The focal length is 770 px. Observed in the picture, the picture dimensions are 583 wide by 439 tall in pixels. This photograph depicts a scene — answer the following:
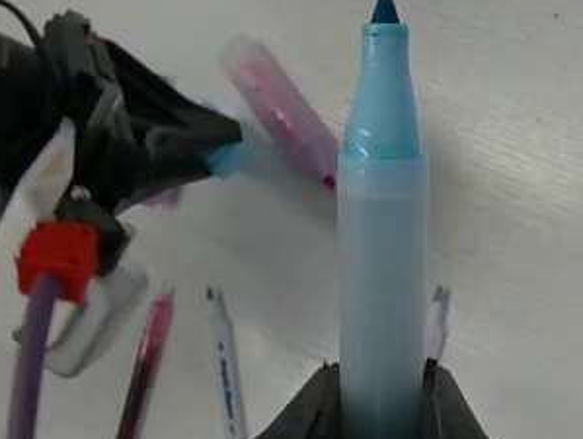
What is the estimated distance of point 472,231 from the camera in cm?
35.6

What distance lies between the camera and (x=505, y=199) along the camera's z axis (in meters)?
0.349

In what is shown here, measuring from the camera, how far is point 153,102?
0.382 m

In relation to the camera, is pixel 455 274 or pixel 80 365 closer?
pixel 80 365

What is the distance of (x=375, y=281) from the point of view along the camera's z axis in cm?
12.1

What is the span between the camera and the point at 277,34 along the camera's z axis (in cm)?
43.1

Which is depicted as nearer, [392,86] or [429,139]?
[392,86]

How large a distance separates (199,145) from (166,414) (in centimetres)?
15.9

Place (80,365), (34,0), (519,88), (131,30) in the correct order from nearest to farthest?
(80,365), (519,88), (131,30), (34,0)

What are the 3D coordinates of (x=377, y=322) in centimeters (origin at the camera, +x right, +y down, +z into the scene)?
(1.4, 1.7, 12.3)

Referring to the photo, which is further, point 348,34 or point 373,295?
point 348,34

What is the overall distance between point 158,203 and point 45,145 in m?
0.158

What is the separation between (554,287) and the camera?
33.1 centimetres

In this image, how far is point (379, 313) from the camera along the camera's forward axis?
0.401 feet

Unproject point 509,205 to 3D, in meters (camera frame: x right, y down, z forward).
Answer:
(0.101, -0.007, 0.348)

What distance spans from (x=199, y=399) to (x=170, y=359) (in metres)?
0.030

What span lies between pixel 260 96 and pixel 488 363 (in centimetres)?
18.8

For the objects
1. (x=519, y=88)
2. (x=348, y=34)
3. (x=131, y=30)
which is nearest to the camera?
(x=519, y=88)

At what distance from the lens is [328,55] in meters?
0.412

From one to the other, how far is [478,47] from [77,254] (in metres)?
0.217

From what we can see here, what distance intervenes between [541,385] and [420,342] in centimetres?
22.8

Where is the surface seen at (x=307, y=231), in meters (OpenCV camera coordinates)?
(0.009, 0.006, 0.405)

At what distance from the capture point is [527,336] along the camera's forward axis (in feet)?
1.100
